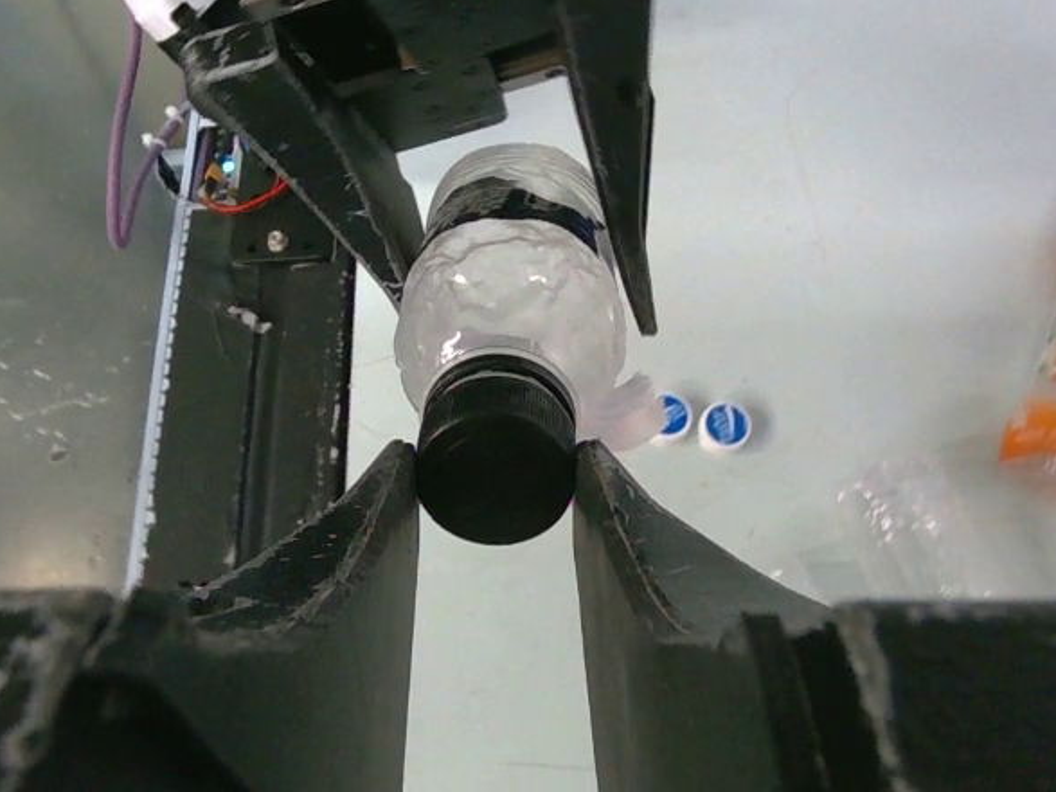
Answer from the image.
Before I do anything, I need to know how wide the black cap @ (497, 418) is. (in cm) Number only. 2.8
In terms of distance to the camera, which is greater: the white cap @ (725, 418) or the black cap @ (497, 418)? white cap
